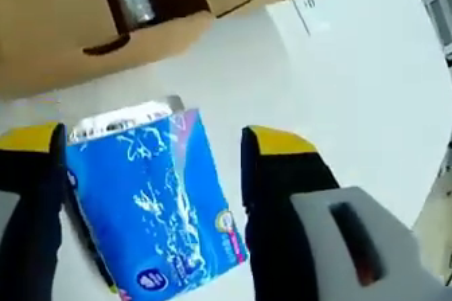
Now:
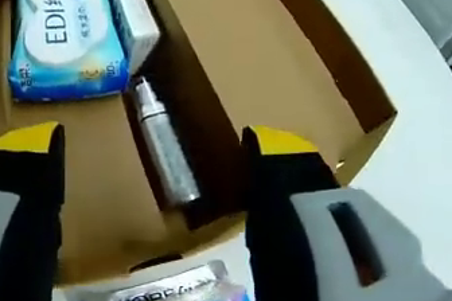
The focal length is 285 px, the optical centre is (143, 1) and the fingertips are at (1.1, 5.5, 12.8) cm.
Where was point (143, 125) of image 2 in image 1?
out of view
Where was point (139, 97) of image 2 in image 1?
out of view
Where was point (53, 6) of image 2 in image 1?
out of view
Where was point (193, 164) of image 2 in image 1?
out of view
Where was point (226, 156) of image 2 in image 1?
out of view
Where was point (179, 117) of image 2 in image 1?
out of view
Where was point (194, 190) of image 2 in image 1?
[148, 11]
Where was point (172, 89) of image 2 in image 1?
out of view
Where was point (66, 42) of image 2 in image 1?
out of view
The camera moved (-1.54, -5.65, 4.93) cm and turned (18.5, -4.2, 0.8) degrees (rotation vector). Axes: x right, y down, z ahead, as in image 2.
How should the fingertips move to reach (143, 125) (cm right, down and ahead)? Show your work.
In image 1: out of view, so can't triangulate
Estimated depth ≈ 21.8 cm
Right of the camera ≈ 0.0 cm
Down from the camera ≈ 10.2 cm
From the fingertips = (right, down, depth) - fingertips = (0.0, 10.2, 21.8) - (1.1, 5.5, 12.8) = (-1.1, 4.7, 9.0) cm
Would the fingertips close on that exact spot? no
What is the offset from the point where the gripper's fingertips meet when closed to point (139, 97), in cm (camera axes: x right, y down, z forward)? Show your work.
In image 1: out of view, so can't triangulate
Estimated depth ≈ 23.6 cm
Right of the camera ≈ -0.4 cm
Down from the camera ≈ 8.3 cm
From the fingertips = (right, down, depth) - fingertips = (-0.4, 8.3, 23.6) - (1.1, 5.5, 12.8) = (-1.5, 2.8, 10.8) cm
Would the fingertips close on that exact spot? no
